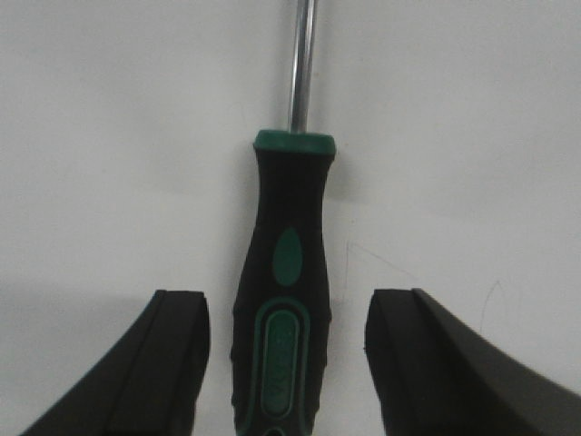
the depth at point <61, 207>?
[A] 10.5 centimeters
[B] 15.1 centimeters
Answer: [B] 15.1 centimeters
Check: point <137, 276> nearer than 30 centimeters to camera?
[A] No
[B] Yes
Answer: [B] Yes
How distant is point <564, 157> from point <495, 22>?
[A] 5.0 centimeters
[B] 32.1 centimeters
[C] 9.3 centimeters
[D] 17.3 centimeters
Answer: [A] 5.0 centimeters
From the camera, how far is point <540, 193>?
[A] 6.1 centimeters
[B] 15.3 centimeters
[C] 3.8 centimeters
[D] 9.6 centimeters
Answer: [B] 15.3 centimeters
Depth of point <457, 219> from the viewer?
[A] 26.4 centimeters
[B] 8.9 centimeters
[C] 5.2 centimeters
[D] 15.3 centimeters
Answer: [D] 15.3 centimeters
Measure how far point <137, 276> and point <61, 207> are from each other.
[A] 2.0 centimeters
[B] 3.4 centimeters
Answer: [B] 3.4 centimeters
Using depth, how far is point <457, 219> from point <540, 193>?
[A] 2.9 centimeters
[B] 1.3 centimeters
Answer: [A] 2.9 centimeters
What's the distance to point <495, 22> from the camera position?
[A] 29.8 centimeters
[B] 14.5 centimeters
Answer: [B] 14.5 centimeters
